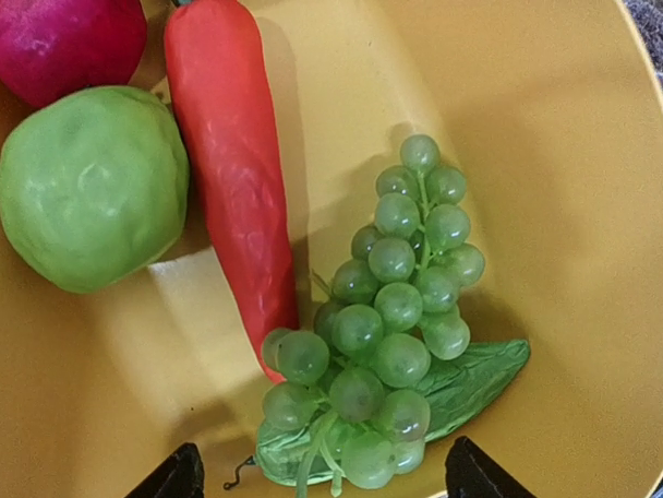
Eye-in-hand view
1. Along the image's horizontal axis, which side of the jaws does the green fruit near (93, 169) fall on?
Left.
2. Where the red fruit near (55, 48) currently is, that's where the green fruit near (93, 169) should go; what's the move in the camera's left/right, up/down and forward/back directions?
3.3 cm left, 5.4 cm up and 0.5 cm forward.
